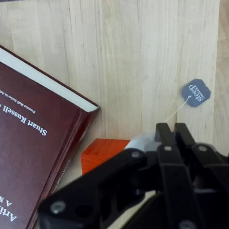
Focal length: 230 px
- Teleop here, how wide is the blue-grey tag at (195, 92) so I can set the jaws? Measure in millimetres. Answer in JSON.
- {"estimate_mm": 29}
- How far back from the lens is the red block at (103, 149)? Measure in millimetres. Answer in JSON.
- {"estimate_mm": 278}
